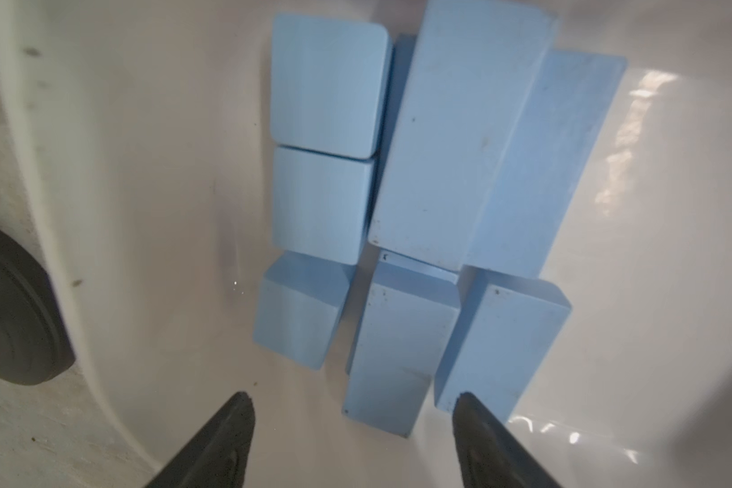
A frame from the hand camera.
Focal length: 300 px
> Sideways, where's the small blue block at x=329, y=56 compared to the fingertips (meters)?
0.006 m to the left
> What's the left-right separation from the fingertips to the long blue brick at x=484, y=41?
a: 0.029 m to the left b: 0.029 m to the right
b
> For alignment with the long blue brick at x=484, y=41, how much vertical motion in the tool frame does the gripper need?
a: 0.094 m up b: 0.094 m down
a
